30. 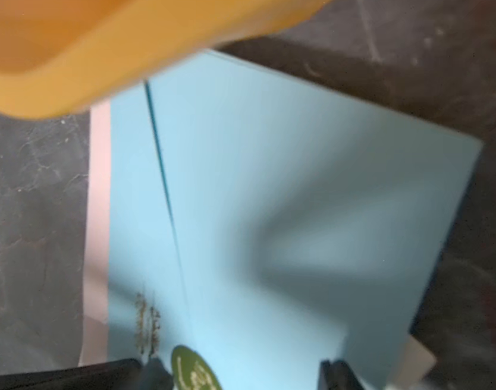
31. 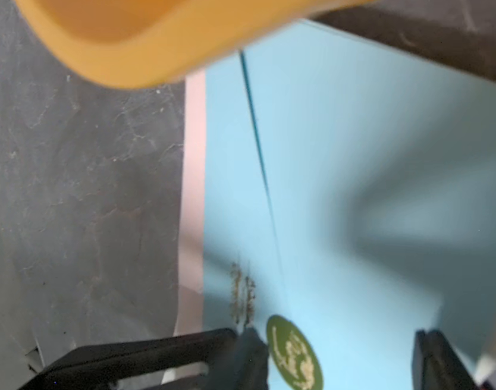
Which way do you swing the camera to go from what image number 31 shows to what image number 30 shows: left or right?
right
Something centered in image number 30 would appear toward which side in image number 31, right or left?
right
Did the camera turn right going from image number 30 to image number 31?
no
